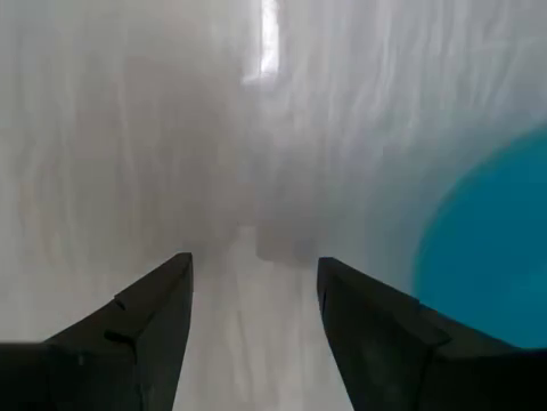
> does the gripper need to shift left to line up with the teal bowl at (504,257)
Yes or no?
No
